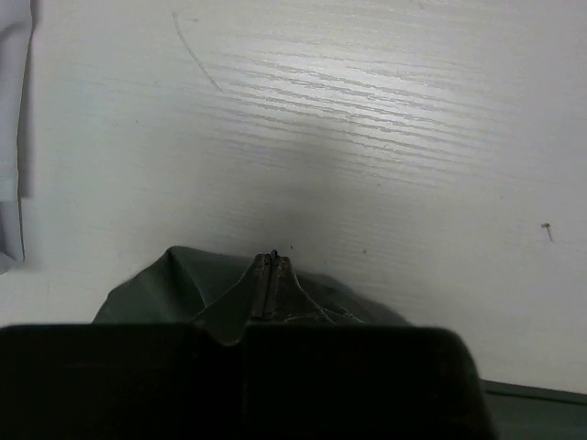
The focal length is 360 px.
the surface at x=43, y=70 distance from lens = 173 millimeters
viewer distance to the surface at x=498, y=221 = 172 millimeters
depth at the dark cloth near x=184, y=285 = 189 millimeters
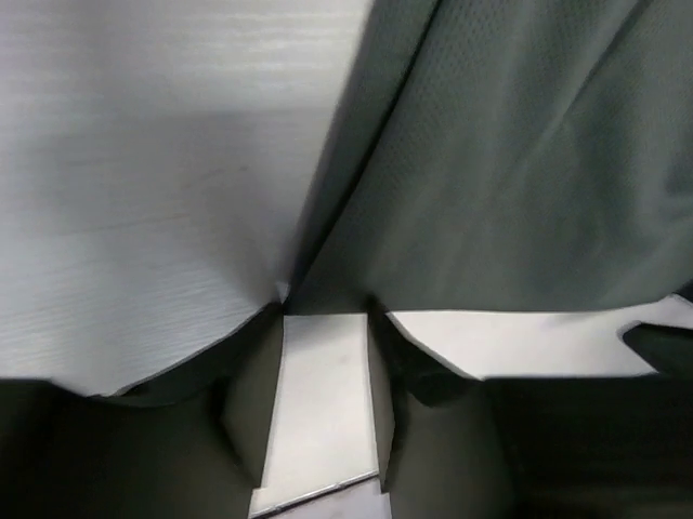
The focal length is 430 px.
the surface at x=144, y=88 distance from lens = 83 millimeters
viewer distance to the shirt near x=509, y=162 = 124 millimeters
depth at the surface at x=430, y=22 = 89 millimeters
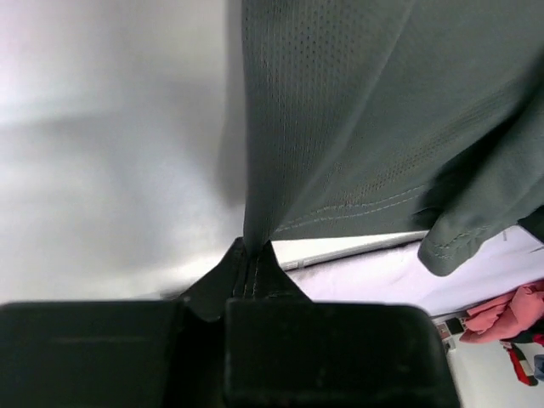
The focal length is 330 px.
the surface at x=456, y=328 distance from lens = 703 millimeters
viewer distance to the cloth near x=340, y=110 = 103 millimeters
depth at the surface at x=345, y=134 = 113 millimeters
